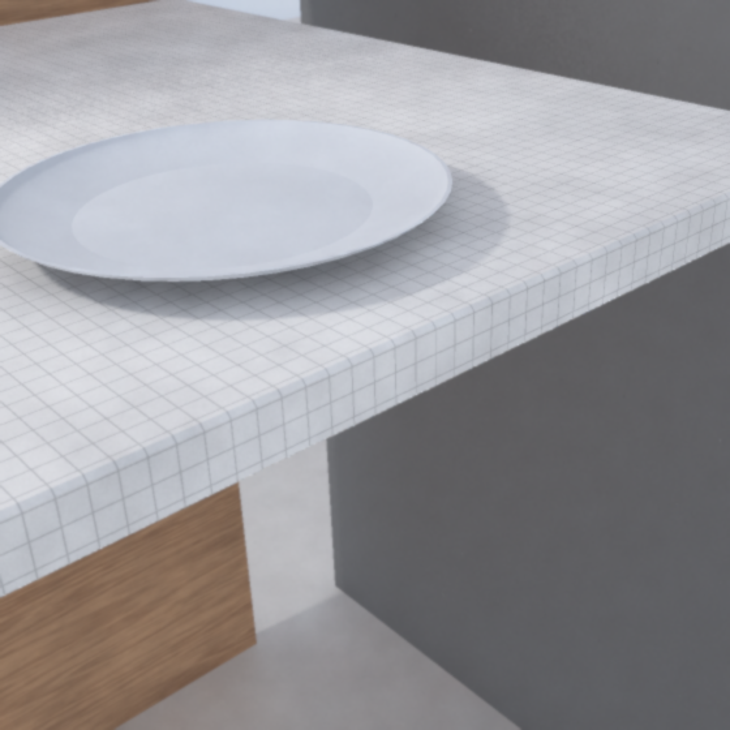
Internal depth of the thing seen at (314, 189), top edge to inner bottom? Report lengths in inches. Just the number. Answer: 0.5
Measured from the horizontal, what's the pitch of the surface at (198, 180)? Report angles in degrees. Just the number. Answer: 0
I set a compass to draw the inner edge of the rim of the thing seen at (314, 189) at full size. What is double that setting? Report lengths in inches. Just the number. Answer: 8.8
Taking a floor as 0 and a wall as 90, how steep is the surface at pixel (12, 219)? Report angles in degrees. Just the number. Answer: 20
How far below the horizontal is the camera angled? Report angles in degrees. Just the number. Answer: 29
